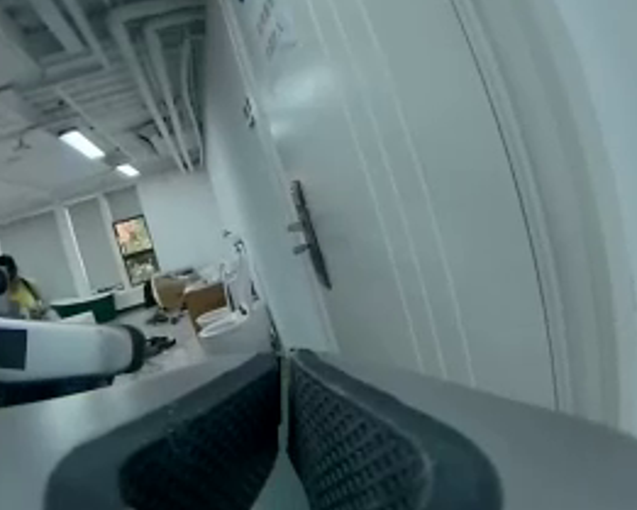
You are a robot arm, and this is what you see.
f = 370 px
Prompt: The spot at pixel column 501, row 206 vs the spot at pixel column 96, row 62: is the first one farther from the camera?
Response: no

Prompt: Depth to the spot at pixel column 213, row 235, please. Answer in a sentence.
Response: The spot at pixel column 213, row 235 sits about 4.776 metres away.

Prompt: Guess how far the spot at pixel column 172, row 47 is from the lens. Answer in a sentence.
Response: The camera is 2.199 metres from the spot at pixel column 172, row 47.

